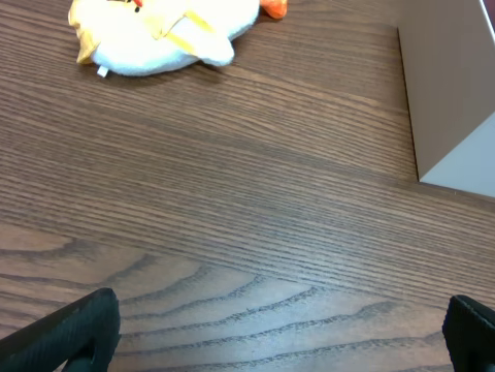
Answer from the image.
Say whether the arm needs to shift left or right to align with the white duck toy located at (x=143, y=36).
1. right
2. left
2.
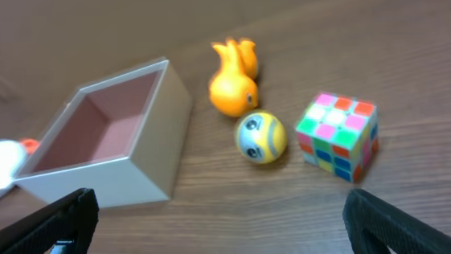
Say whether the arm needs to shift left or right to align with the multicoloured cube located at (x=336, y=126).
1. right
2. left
1.
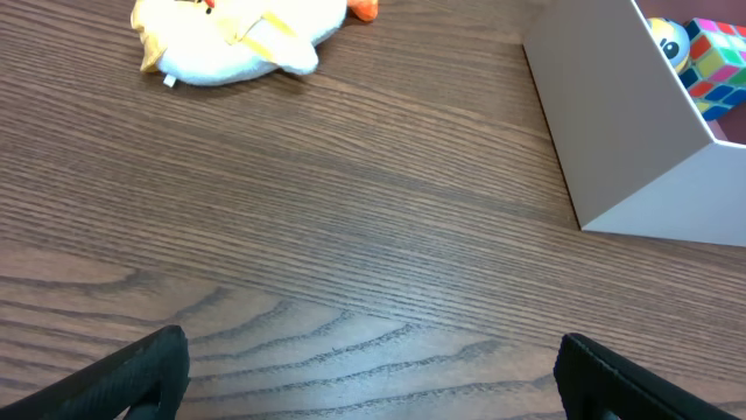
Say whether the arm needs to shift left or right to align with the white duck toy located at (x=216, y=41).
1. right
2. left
2.
